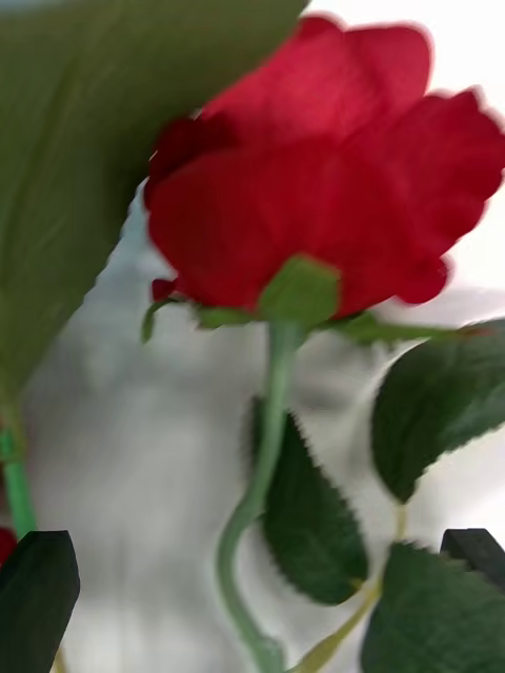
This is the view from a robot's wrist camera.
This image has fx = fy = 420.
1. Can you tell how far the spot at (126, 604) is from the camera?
about 12.9 cm
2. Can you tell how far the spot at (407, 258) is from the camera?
about 7.9 cm
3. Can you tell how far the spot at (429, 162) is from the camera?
about 8.2 cm
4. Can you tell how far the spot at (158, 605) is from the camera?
about 12.7 cm
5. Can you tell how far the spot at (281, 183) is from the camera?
about 7.2 cm
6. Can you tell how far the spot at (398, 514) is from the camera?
about 11.5 cm
